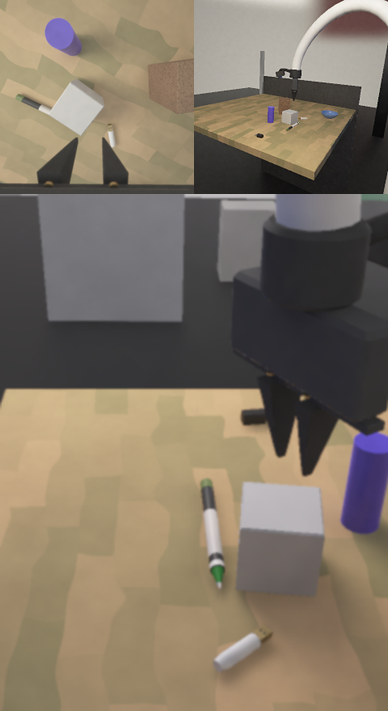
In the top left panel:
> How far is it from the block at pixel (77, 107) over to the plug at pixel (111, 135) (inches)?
Approximately 3.9 inches
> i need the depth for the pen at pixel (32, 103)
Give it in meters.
Approximately 0.219 meters
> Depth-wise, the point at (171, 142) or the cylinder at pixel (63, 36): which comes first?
The cylinder at pixel (63, 36)
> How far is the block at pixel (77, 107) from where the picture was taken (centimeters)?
Approximately 17.2 centimeters
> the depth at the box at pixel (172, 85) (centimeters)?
Approximately 14.9 centimeters
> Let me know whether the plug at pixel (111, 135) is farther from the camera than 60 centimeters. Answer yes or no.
No
